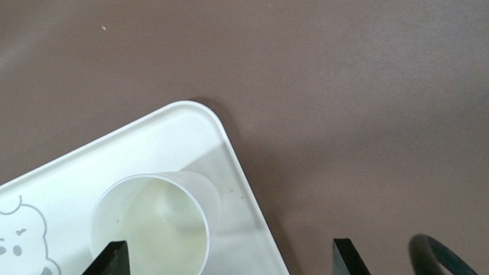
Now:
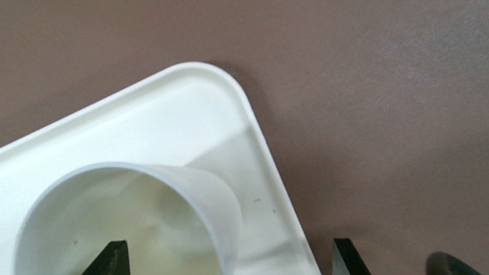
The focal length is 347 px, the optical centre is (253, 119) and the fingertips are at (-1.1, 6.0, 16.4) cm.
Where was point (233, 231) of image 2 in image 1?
[215, 213]
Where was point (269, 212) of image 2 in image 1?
[239, 199]
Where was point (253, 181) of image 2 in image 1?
[228, 178]
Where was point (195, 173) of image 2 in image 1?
[188, 175]
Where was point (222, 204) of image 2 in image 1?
[207, 195]
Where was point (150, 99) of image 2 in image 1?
[154, 125]
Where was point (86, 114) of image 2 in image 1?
[109, 138]
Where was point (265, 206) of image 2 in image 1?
[236, 195]
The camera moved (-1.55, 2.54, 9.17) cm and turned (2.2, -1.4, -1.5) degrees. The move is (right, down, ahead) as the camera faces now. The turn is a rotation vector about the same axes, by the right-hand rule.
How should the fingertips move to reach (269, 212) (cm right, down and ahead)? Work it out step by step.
In image 1: (239, 199)
Lens distortion: small
With the camera's turn undone = (239, 199) rotated by (-2.2, 1.4, 1.5) degrees = (245, 213)
Shift in x = 245 - 269 = -24 px
Pixels from centre = 245 - 253 = -8 px
Depth = (focal length * move right - pixels from centre * move ahead) / shift = (347 * (-1.55) - (-8) * 9.17) / (-24) = (-537.85 - (-73.36)) / (-24) = -464.49 / (-24) = 19.4 cm
Right of the camera = (x - centre x) * depth / focal length = (269 - 253) * 19.4 / 347 = 0.9 cm
Down from the camera = (y - centre y) * depth / focal length = (212 - 119) * 19.4 / 347 = 5.2 cm
Offset = (right, down, depth) - fingertips = (0.9, 5.2, 19.4) - (-1.1, 6.0, 16.4) = (2.0, -0.8, 3.0) cm
Between the fingers? no
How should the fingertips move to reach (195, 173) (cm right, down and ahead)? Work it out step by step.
In image 1: (188, 175)
Lens distortion: small
With the camera's turn undone = (188, 175) rotated by (-2.2, 1.4, 1.5) degrees = (195, 187)
Shift in y = 187 - 173 = 14 px
Pixels from centre = 187 - 119 = 68 px
Depth = (focal length * move down - pixels from centre * move ahead) / shift = (347 * 2.54 - 68 * 9.17) / 14 = (881.38 - 623.56) / 14 = 257.82 / 14 = 18.4 cm
Right of the camera = (x - centre x) * depth / focal length = (195 - 253) * 18.4 / 347 = -3.1 cm
Down from the camera = (y - centre y) * depth / focal length = (173 - 119) * 18.4 / 347 = 2.9 cm
Offset = (right, down, depth) - fingertips = (-3.1, 2.9, 18.4) - (-1.1, 6.0, 16.4) = (-2.0, -3.1, 2.0) cm
Between the fingers? no
